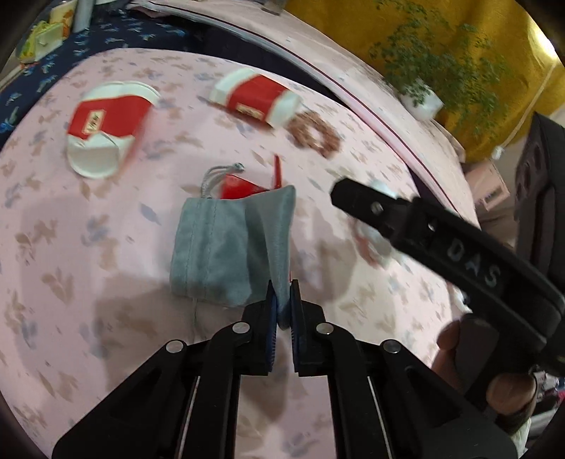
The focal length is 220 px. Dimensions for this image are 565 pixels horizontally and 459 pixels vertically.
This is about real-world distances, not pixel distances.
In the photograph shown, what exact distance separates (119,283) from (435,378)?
16.4cm

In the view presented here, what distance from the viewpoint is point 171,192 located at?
0.15 meters

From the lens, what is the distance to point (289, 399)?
0.402 feet

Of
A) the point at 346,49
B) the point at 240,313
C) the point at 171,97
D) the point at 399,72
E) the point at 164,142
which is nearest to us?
the point at 240,313

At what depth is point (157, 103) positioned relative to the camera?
0.18 metres

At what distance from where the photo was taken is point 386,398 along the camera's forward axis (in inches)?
1.75

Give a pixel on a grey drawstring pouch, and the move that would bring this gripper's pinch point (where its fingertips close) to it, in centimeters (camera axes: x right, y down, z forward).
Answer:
(226, 247), offset (-3.4, -2.3, -0.1)

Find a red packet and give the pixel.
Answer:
[237, 187]

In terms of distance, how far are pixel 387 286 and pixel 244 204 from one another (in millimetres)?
176

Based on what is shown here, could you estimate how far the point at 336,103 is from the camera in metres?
0.36

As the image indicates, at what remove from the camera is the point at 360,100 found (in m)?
0.36

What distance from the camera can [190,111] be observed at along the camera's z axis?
190 mm

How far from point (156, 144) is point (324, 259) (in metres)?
0.18

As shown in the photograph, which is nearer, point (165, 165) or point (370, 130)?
point (165, 165)

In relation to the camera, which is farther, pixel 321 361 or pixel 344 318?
pixel 344 318

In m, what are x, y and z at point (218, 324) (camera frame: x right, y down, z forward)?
(-0.042, 0.062, 0.128)

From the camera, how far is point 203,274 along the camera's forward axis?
0.12m

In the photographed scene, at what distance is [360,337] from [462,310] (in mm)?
280

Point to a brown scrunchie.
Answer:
(314,132)

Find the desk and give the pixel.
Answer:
(88, 268)

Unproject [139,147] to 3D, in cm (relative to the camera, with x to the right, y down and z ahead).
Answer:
(-12.5, -7.1, 14.9)
